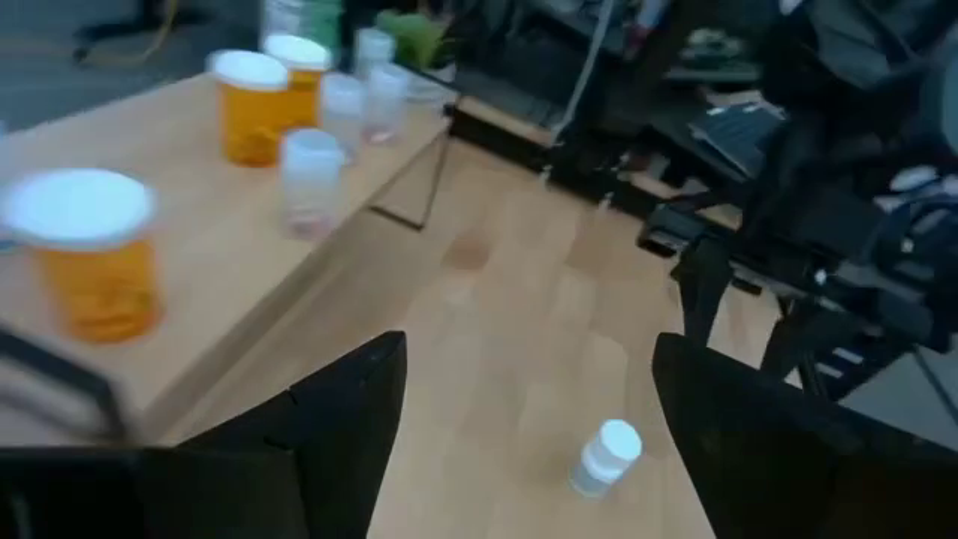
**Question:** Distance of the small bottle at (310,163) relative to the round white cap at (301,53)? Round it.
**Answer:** About 12 cm.

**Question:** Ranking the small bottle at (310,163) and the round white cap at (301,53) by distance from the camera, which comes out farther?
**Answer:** That would be the round white cap.

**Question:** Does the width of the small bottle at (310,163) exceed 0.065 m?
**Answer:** No

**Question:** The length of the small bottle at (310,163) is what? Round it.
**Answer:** Best guess, 7 cm.

